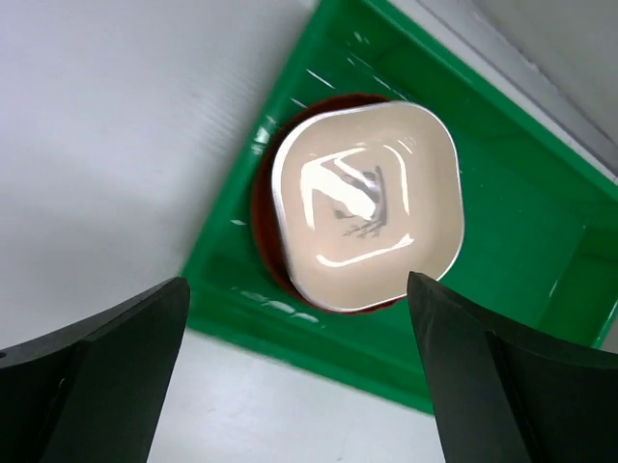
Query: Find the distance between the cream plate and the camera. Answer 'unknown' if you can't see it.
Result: 294 mm
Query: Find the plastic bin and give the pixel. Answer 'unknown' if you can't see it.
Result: 521,251
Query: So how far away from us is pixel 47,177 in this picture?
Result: 249 mm
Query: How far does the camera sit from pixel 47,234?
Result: 255 mm
